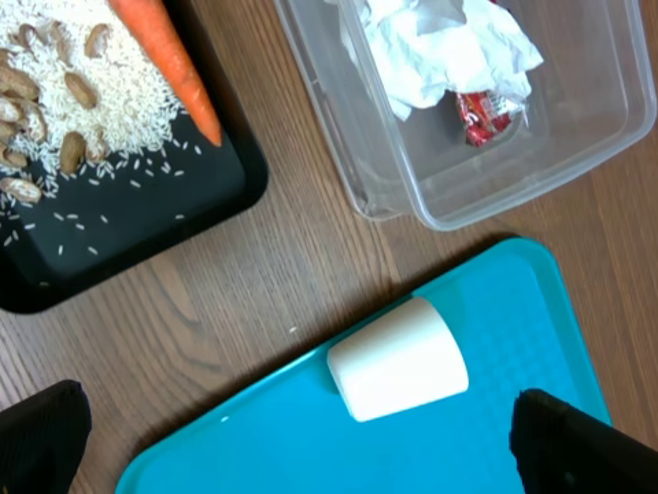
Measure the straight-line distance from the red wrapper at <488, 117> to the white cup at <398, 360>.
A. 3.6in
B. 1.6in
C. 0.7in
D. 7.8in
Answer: D.
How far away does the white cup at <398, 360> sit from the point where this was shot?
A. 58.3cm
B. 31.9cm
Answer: B.
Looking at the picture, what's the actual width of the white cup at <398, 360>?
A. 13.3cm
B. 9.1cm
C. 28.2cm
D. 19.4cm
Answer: B.
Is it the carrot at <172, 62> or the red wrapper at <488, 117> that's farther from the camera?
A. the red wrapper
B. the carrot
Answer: A.
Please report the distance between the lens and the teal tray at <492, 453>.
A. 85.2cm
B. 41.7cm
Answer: B.
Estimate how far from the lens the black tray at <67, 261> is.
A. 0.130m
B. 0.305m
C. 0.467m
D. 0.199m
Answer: B.
